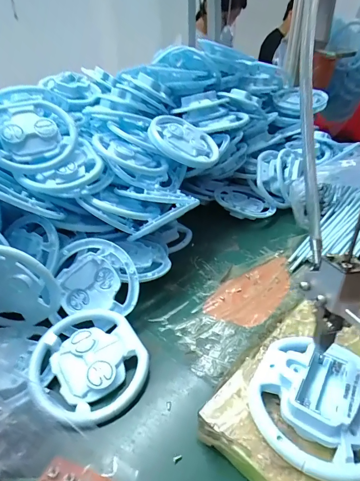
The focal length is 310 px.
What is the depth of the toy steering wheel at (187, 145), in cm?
43.8
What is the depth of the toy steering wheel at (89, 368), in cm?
29.3
